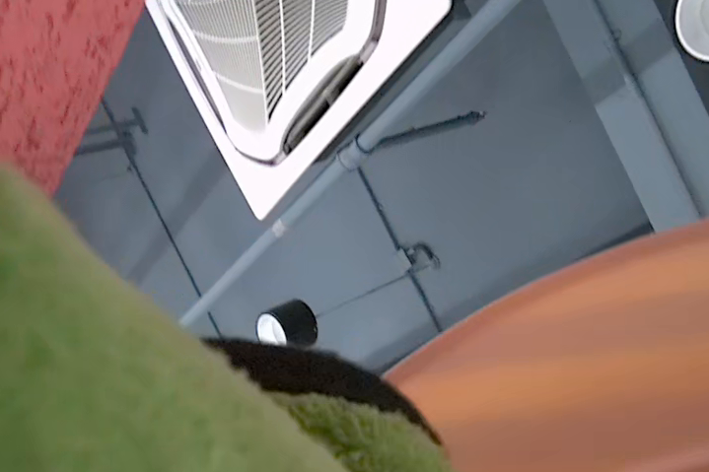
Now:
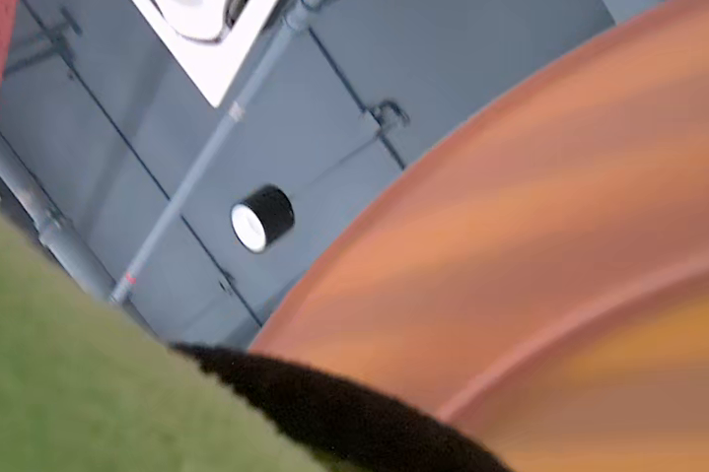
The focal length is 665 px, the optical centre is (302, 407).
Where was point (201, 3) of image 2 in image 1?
[263, 128]
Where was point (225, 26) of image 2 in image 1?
[281, 151]
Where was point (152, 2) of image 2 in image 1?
[218, 119]
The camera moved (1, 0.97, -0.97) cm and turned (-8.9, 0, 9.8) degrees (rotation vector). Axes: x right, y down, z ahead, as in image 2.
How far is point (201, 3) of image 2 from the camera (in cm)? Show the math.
Match in image 1: (263, 128)
Lens distortion: small, but non-square pixels can throw off triangulation
Depth ≈ 189.1 cm
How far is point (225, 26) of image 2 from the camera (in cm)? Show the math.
Match in image 1: (281, 151)
Lens distortion: small, but non-square pixels can throw off triangulation
Depth ≈ 190.4 cm
